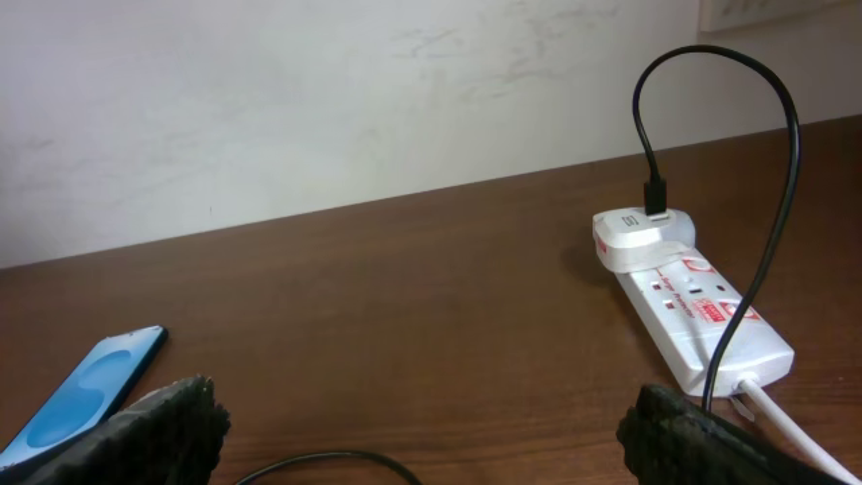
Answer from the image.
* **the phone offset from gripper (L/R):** Left 29.1 centimetres
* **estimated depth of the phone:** 36.9 centimetres
